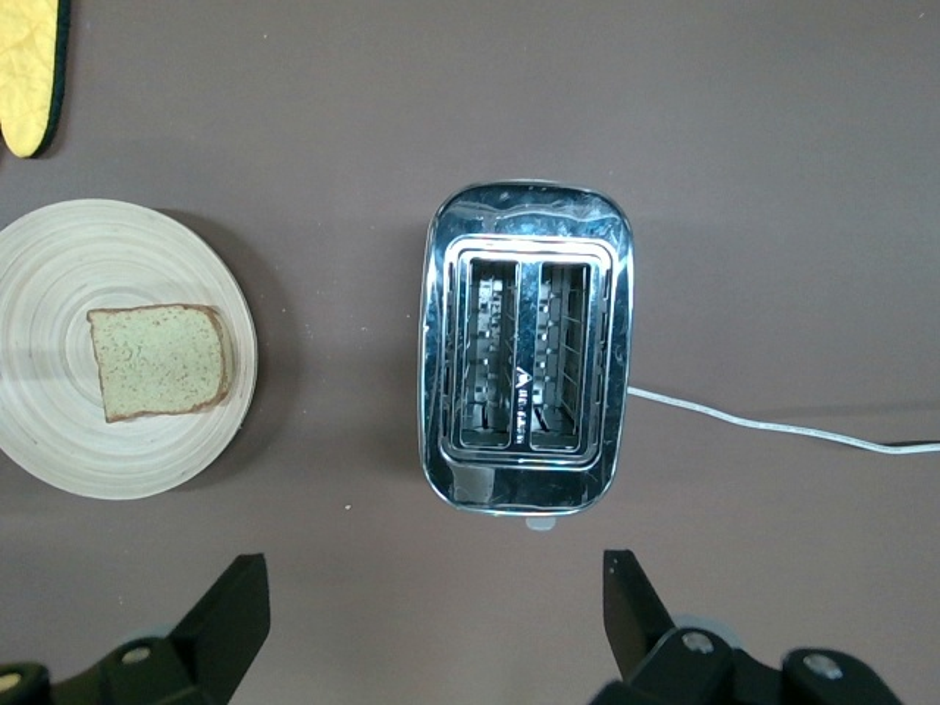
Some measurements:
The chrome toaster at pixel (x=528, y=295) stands 18.5 centimetres high.
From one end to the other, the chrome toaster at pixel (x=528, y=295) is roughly 24.4 centimetres.
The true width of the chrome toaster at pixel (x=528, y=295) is 15.4 centimetres.
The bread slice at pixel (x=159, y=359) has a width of 13.9 centimetres.
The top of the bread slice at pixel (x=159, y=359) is 4.3 centimetres above the work surface.
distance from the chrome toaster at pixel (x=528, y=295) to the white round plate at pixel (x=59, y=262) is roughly 48.4 centimetres
